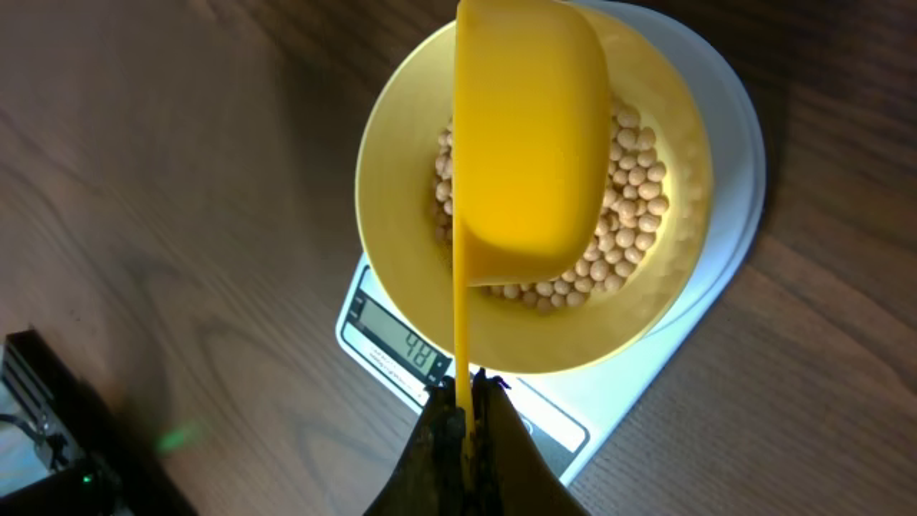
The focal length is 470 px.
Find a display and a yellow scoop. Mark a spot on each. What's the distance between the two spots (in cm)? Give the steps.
Display: at (377, 320), depth: about 26.0 cm
Yellow scoop: at (533, 93), depth: about 7.9 cm
Gap across the image: about 8.5 cm
Depth gap = 26.0 - 7.9 = 18.1 cm
Distance = sqrt(gap across the image^2 + depth gap^2) = sqrt(8.5^2 + 18.1^2) = 20.0 cm
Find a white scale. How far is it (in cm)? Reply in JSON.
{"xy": [575, 403], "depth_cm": 20.9}
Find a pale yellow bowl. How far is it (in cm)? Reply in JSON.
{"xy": [530, 343], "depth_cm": 16.7}
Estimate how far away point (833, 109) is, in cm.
17.4
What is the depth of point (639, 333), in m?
0.134
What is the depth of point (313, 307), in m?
0.305
